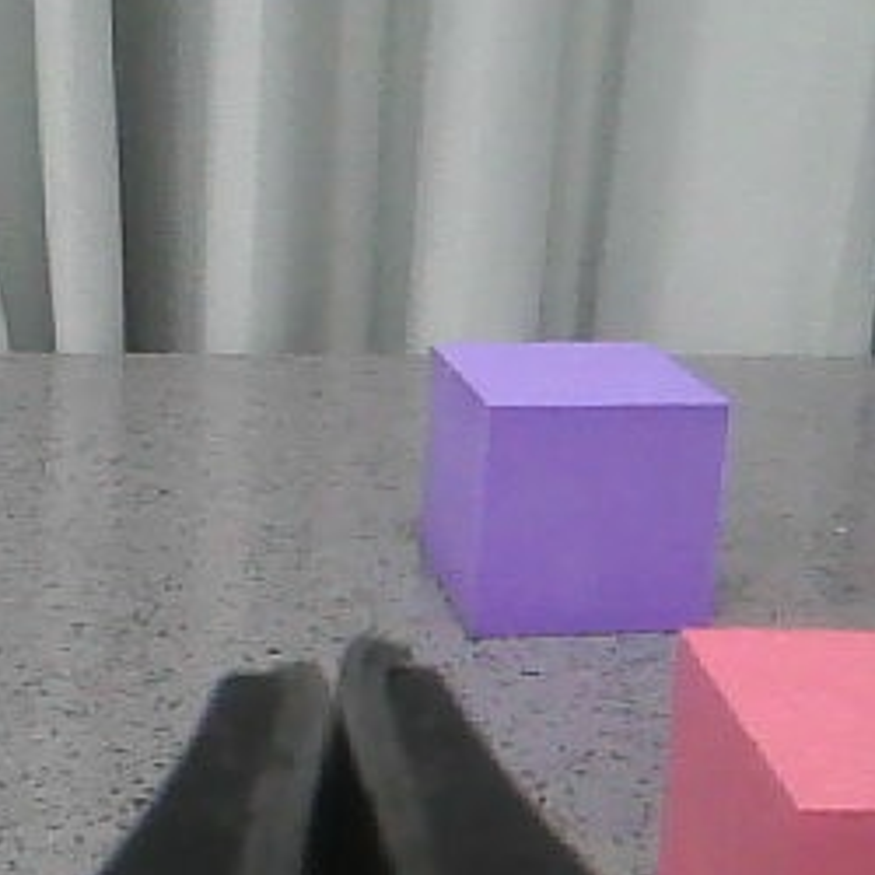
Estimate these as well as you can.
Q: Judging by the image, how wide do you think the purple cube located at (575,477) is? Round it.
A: 8 cm
